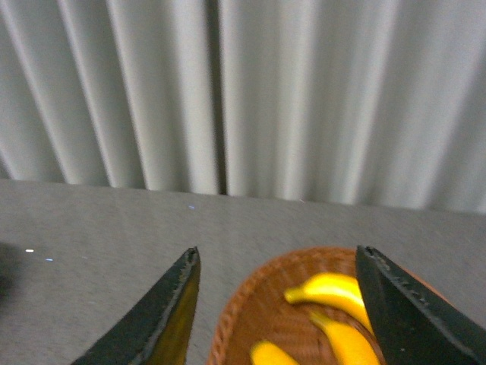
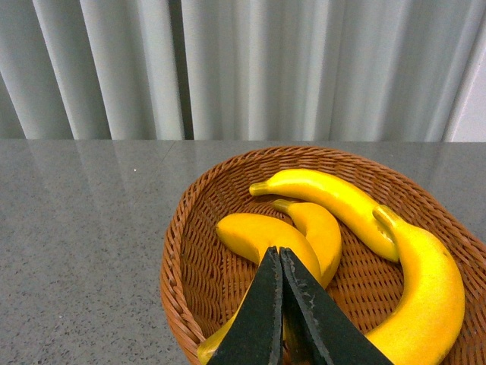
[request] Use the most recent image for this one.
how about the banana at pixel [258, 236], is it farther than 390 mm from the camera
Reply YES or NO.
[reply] NO.
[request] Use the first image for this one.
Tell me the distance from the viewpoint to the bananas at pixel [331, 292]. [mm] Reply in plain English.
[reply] 360 mm, roughly.
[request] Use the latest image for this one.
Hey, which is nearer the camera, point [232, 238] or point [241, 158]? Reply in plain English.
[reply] I'd say point [232, 238].
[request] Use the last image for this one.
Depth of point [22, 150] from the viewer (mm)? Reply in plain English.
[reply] Somewhere near 583 mm.
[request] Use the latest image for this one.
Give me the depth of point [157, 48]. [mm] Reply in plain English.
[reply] Roughly 553 mm from the viewpoint.
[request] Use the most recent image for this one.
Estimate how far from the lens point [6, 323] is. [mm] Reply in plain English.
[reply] Approximately 258 mm.
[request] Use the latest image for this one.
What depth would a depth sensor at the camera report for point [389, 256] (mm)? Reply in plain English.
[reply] About 288 mm.
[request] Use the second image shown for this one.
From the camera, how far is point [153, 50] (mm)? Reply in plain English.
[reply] Estimated at 559 mm.
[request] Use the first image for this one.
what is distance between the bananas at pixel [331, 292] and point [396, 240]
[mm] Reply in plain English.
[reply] It comes to 208 mm.
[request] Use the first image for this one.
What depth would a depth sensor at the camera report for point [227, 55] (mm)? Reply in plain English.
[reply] It's 469 mm away.
